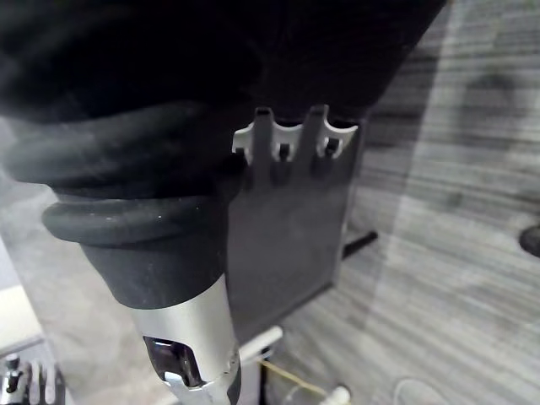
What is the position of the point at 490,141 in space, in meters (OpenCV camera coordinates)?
(0.421, -0.129, 0.469)

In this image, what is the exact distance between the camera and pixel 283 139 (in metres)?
0.158

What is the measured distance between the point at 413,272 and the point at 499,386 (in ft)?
0.979

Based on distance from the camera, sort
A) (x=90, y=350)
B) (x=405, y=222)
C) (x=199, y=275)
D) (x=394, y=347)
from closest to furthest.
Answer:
(x=199, y=275) → (x=90, y=350) → (x=405, y=222) → (x=394, y=347)

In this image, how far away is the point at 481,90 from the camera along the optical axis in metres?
0.459

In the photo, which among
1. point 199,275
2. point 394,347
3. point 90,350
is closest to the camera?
point 199,275

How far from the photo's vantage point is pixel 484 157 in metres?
0.482

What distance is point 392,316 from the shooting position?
73.1 cm

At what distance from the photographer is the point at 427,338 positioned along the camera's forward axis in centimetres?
66.6

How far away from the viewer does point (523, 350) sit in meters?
0.504

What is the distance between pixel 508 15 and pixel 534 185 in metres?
0.290

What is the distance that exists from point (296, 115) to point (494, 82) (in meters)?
0.531

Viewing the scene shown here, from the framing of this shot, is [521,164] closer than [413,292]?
Yes

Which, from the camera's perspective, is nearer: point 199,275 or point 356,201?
point 199,275

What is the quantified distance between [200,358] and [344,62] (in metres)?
0.098

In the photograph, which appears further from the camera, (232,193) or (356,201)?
(356,201)

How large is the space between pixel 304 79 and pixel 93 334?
1.082ft

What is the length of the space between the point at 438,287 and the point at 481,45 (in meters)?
0.508

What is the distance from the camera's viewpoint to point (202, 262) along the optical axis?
0.065 m

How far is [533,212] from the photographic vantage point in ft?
1.469

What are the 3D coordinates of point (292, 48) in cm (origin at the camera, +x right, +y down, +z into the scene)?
(0.8, -4.3, 6.8)

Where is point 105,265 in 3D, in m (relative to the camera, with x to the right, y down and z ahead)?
(-0.038, 0.013, 0.060)

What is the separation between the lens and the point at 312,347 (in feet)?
3.493
